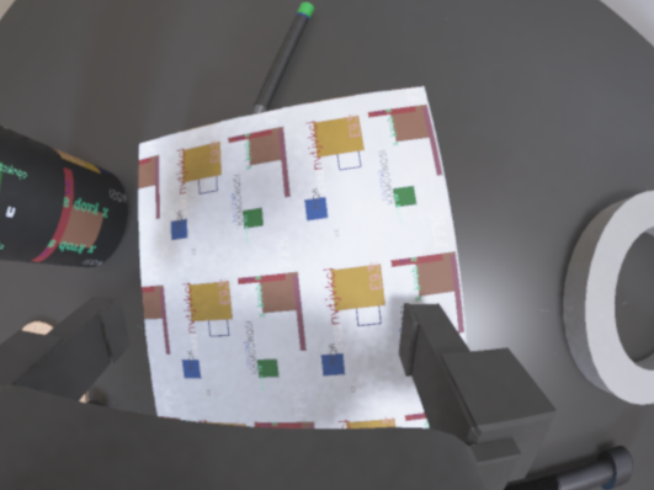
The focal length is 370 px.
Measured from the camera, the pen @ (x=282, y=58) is 0.193 meters away.
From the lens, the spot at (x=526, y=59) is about 0.181 meters away.
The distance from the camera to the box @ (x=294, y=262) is 0.148 meters.
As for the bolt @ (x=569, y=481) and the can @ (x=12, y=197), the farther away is the bolt.
